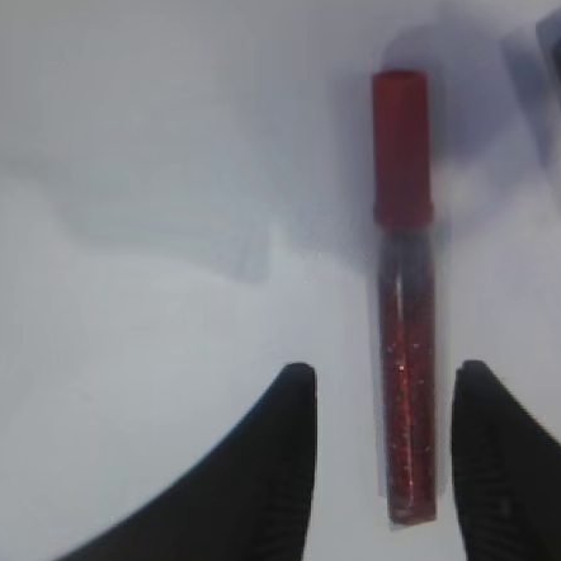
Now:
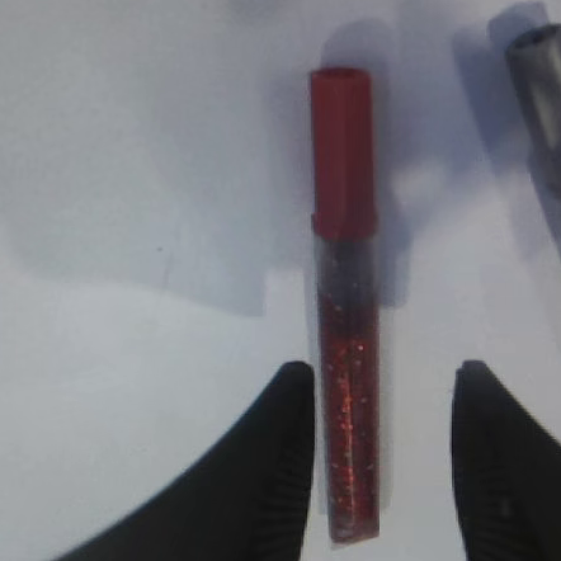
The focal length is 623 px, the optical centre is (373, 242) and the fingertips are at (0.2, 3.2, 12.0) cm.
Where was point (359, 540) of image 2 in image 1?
[417, 522]
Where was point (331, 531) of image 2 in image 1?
[391, 511]
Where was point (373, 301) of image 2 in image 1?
[431, 287]
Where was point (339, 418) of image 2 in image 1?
[398, 398]
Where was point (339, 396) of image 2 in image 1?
[398, 378]
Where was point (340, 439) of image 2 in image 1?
[399, 420]
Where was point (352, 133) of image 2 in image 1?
[409, 128]
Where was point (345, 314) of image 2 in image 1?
[403, 299]
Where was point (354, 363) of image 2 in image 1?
[412, 346]
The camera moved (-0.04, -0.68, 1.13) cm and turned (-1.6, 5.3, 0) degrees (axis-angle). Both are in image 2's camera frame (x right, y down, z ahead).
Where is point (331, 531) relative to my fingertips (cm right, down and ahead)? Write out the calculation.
Match in image 1: (391, 511)
Lens distortion: small
Corrected for the turn = (391, 511) rotated by (1.6, -5.3, 0) degrees = (333, 491)
Disparity in y = 491 - 531 = -40 px
Pixels from centre = 491 - 242 = 249 px
Depth = (focal length · move down - pixels from centre · move ahead) / disparity = (623 · (-0.68) - 249 · 1.13) / (-40) = (-423.64 - 281.37) / (-40) = -705.01 / (-40) = 17.6 cm
Right of the camera = (x - centre x) · depth / focal length = (331 - 373) · 17.6 / 623 = -1.2 cm
Down from the camera = (y - centre y) · depth / focal length = (531 - 242) · 17.6 / 623 = 8.2 cm
Offset = (right, down, depth) - fingertips = (-1.2, 8.2, 17.6) - (0.2, 3.2, 12.0) = (-1.4, 5.0, 5.6) cm
Between the fingers? no
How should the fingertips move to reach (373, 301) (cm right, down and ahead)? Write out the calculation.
Match in image 1: (431, 287)
Lens distortion: small
Corrected for the turn = (431, 287) rotated by (1.6, -5.3, 0) degrees = (373, 269)
Disparity in y = 269 - 301 = -32 px
Pixels from centre = 269 - 242 = 27 px
Depth = (focal length · move down - pixels from centre · move ahead) / disparity = (623 · (-0.68) - 27 · 1.13) / (-32) = (-423.64 - 30.51) / (-32) = -454.15 / (-32) = 14.2 cm
Right of the camera = (x - centre x) · depth / focal length = (373 - 373) · 14.2 / 623 = 0.0 cm
Down from the camera = (y - centre y) · depth / focal length = (301 - 242) · 14.2 / 623 = 1.3 cm
Offset = (right, down, depth) - fingertips = (0.0, 1.3, 14.2) - (0.2, 3.2, 12.0) = (-0.2, -1.9, 2.2) cm
Between the fingers? no
